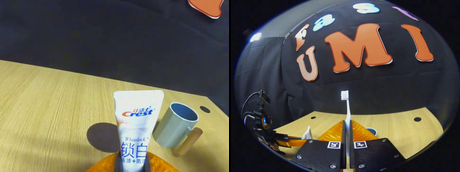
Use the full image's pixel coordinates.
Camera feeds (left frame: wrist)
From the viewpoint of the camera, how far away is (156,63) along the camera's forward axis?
1.855 feet

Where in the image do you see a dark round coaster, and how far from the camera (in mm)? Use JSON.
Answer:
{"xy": [104, 137], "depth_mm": 328}

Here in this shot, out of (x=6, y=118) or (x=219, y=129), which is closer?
(x=6, y=118)

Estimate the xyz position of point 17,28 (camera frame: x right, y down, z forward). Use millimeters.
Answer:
(-342, -223, 409)

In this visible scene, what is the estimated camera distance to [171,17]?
17.12 inches

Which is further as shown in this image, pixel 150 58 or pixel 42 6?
pixel 150 58

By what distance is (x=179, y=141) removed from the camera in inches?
12.94

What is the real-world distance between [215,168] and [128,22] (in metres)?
0.559

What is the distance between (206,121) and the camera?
1.669 ft

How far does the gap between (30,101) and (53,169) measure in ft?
0.749

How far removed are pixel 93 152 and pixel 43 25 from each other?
1.464 ft

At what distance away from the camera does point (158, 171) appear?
10.0cm

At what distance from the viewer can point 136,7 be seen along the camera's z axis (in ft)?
1.348

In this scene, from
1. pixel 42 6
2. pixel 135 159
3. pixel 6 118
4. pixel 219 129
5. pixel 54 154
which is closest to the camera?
pixel 135 159

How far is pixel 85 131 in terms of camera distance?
0.332 m

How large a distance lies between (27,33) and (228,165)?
2.628 ft

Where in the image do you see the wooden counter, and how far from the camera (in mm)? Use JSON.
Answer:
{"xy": [19, 125], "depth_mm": 281}

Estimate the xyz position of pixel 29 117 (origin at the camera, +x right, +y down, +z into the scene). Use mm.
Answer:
(-205, 83, 314)

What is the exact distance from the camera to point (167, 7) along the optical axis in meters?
0.411
